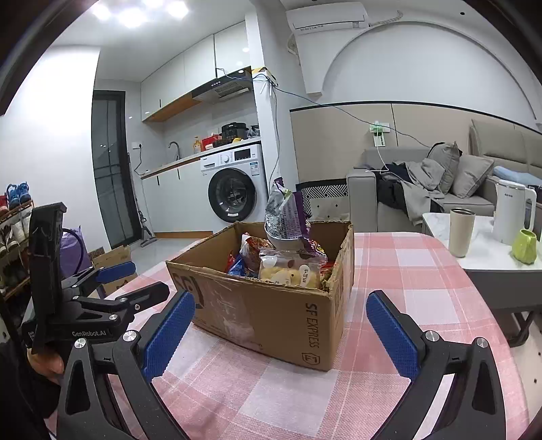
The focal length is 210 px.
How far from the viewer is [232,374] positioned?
18.6cm

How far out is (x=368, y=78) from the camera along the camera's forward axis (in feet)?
4.964

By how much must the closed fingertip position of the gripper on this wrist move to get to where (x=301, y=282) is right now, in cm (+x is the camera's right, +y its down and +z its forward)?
(1.8, 0.7, 5.5)

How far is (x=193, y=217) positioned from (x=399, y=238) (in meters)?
2.162

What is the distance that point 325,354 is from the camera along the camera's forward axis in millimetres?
158

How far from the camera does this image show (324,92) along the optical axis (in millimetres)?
1740

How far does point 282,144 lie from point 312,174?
0.528 metres

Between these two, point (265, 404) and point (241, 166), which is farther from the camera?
point (241, 166)

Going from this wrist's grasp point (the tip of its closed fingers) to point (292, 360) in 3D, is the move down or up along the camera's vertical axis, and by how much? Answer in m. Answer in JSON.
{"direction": "down", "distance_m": 0.090}

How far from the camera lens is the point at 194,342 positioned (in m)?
0.236

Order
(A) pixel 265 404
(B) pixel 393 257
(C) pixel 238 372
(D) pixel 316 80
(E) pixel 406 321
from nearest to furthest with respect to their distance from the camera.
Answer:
(E) pixel 406 321
(A) pixel 265 404
(C) pixel 238 372
(B) pixel 393 257
(D) pixel 316 80

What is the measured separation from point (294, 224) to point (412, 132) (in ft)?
6.823

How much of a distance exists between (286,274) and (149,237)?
2.994 m

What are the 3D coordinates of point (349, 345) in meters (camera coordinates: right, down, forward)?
(0.077, 0.123, 0.200)

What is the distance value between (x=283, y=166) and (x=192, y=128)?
1601 mm

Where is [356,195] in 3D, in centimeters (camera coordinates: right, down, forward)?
(48.8, -25.3, 126.4)

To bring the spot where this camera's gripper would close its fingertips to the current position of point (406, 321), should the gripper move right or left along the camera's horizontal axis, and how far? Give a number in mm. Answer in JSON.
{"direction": "right", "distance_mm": 54}

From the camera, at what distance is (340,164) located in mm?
1925

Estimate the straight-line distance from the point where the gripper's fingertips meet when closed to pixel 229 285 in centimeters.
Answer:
6.8

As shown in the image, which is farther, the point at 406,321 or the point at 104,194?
the point at 104,194

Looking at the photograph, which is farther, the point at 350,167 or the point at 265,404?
the point at 350,167

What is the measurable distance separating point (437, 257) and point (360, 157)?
69.22 inches

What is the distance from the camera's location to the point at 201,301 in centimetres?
21.7

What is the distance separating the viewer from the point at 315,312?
14.4 cm

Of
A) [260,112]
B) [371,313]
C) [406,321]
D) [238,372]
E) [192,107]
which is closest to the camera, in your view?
[406,321]

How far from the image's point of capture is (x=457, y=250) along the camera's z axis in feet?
1.447

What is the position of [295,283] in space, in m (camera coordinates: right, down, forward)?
(0.014, 0.045, 0.187)
